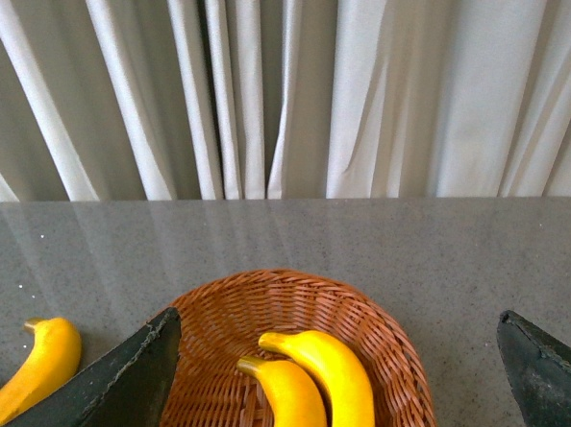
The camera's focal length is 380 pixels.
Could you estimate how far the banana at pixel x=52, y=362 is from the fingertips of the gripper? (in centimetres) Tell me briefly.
The gap is 34.5 cm.
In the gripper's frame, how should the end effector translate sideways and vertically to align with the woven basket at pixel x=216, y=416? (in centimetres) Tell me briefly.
Shift 8.3 cm left and 21.4 cm down.
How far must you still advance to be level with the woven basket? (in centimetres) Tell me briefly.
It's 11.8 cm.
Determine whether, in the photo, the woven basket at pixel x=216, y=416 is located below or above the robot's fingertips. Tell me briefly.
In the photo, the woven basket at pixel x=216, y=416 is below the robot's fingertips.
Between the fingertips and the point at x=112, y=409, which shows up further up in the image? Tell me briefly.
The fingertips are further up in the image.
